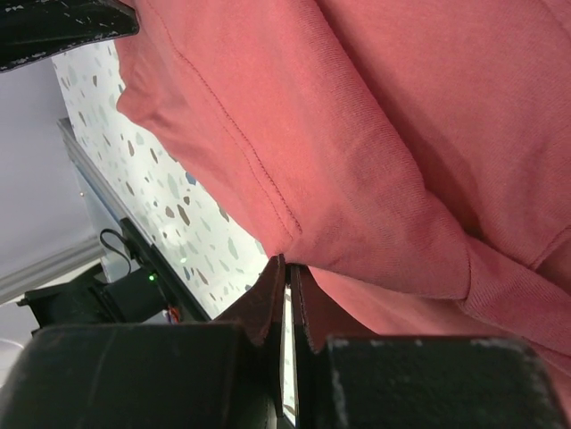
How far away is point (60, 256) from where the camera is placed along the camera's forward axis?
69.2 centimetres

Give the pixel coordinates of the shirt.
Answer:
(357,134)

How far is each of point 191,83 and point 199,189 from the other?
11.3 cm

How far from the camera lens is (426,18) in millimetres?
95

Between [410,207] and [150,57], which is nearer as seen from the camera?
[410,207]

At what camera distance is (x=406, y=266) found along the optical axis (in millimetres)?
107

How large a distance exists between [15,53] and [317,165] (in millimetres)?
159

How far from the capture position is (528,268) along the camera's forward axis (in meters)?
0.098

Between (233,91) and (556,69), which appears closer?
(556,69)

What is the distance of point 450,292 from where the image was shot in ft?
0.331

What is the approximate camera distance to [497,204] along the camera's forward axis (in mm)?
98

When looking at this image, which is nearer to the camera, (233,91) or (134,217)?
(233,91)

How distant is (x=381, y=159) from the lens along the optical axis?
0.343 feet

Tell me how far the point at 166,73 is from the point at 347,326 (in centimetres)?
21.5

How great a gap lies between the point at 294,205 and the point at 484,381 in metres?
0.122

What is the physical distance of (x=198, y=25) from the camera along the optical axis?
0.150 m

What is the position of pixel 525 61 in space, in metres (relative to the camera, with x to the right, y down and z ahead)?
(0.055, -0.038, 0.083)

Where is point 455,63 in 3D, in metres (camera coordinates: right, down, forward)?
(0.044, -0.042, 0.094)
